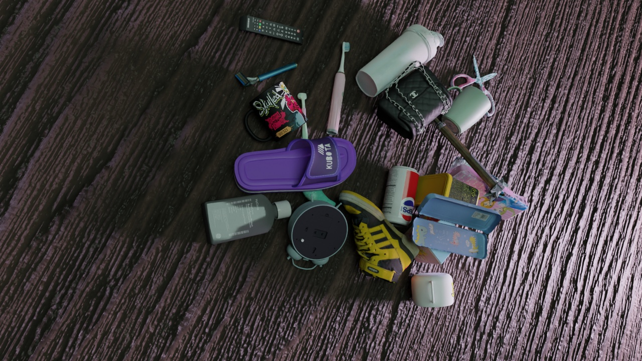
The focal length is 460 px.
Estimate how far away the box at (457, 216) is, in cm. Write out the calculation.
Opposite edges: (417, 208), (493, 229)
Real span across the line of sight: about 17.7 cm
Span in pixels = sqrt((493 - 417)^2 + (229 - 208)^2) = 79 px
Distance from the camera = focal length * real span / span in pixels = 460 * 17.7 / 79 = 103.1 cm
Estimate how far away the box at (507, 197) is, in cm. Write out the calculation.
Opposite edges: (449, 167), (521, 212)
Real span across the line of sight: about 21.8 cm
Span in pixels = sqrt((521 - 449)^2 + (212 - 167)^2) = 85 px
Distance from the camera = focal length * real span / span in pixels = 460 * 21.8 / 85 = 118.0 cm
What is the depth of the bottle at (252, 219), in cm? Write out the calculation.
Opposite edges: (206, 223), (291, 208)
Real span across the line of sight: about 17.5 cm
Span in pixels = sqrt((291 - 206)^2 + (223 - 208)^2) = 86 px
Distance from the camera = focal length * real span / span in pixels = 460 * 17.5 / 86 = 93.6 cm
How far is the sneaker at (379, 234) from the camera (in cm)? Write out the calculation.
Opposite edges: (339, 194), (410, 264)
Real span across the line of sight: about 22.0 cm
Span in pixels = sqrt((410 - 339)^2 + (264 - 194)^2) = 100 px
Distance from the camera = focal length * real span / span in pixels = 460 * 22.0 / 100 = 101.2 cm
